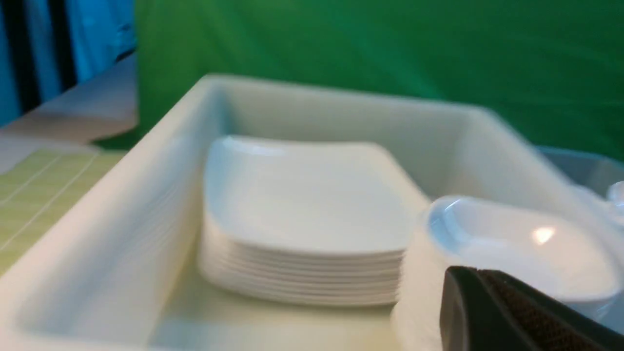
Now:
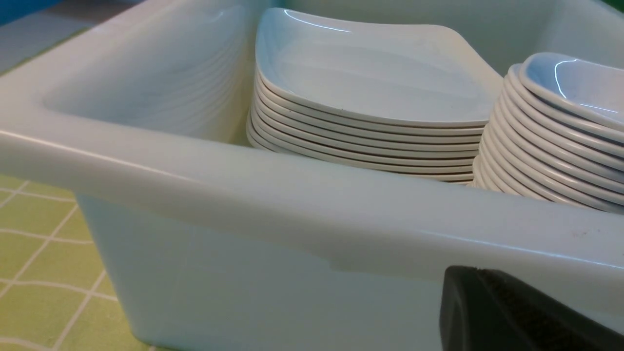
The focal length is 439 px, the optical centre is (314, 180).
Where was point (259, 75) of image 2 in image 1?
[207, 217]
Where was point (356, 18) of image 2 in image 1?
[297, 136]
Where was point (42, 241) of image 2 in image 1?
out of view
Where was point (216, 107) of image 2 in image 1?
[168, 244]
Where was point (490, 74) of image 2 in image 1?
[411, 194]
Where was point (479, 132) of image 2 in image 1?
[399, 259]
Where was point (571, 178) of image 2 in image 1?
hidden
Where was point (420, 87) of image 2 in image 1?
[351, 210]
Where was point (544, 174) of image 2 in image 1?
hidden
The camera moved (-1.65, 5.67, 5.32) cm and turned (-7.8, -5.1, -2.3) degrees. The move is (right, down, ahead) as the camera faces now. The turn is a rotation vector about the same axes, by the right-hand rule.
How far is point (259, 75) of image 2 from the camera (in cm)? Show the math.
Match in image 1: (207, 217)
Lens distortion: small
Corrected for the turn = (207, 217) rotated by (7.8, 5.1, 2.3) degrees = (248, 154)
Disparity in y = 154 - 75 = 79 px
Pixels from centre = 154 - 180 = -26 px
Depth = (focal length * move down - pixels from centre * move ahead) / disparity = (439 * 5.67 - (-26) * 5.32) / 79 = (2489.13 - (-138.32)) / 79 = 2627.45 / 79 = 33.3 cm
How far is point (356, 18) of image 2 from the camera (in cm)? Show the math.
Match in image 1: (297, 136)
Lens distortion: small
Corrected for the turn = (297, 136) rotated by (7.8, 5.1, 2.3) degrees = (339, 74)
Disparity in y = 74 - 18 = 56 px
Pixels from centre = 74 - 180 = -106 px
Depth = (focal length * move down - pixels from centre * move ahead) / disparity = (439 * 5.67 - (-106) * 5.32) / 56 = (2489.13 - (-563.92)) / 56 = 3053.05 / 56 = 54.5 cm
